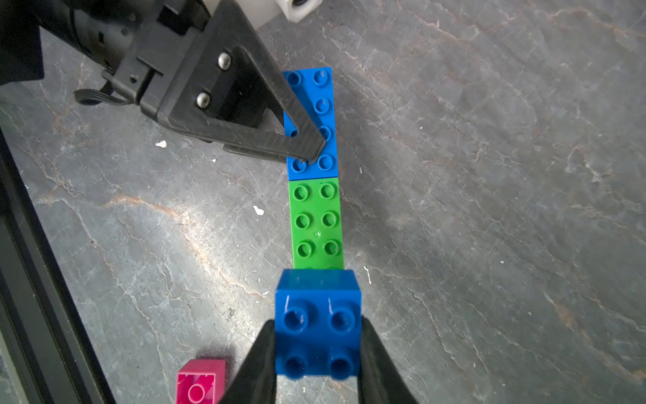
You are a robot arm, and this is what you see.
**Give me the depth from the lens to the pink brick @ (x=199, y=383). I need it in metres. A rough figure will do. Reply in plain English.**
About 0.18 meters.

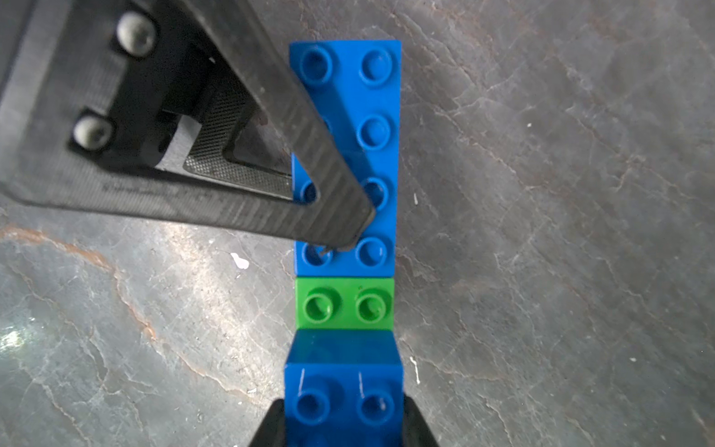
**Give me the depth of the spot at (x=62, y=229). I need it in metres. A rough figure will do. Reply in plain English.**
About 0.17 meters.

